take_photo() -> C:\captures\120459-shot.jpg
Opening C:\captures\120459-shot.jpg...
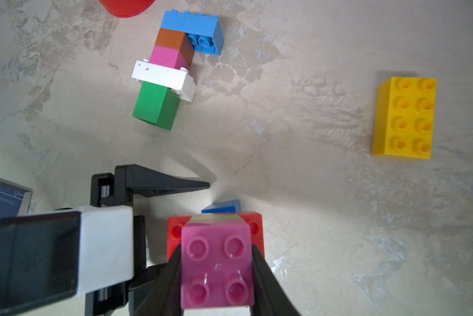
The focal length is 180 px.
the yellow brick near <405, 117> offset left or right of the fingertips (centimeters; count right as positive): 15.8
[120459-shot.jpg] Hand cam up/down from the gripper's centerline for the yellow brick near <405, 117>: up
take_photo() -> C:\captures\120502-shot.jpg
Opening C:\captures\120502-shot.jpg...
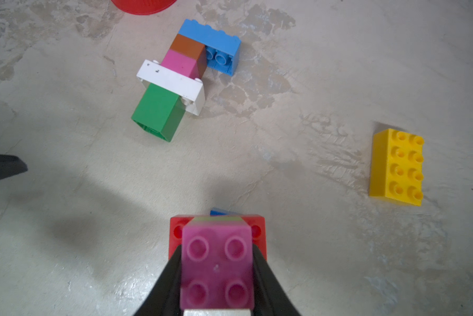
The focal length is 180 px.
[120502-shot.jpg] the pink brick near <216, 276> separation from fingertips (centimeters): 2.1
